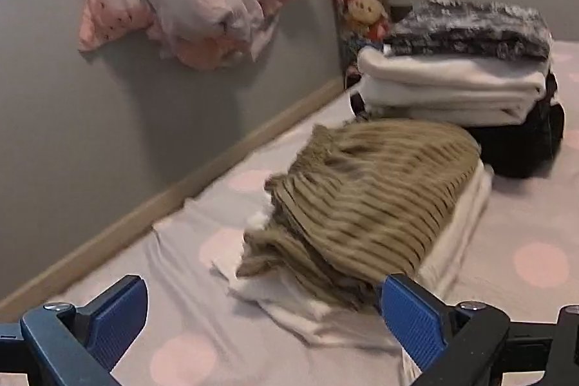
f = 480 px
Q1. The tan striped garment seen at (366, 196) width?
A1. 191 millimeters

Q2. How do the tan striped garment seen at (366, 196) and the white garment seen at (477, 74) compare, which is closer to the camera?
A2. the tan striped garment

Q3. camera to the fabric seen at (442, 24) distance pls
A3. 645 millimeters

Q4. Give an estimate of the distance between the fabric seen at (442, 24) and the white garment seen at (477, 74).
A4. 118 millimeters

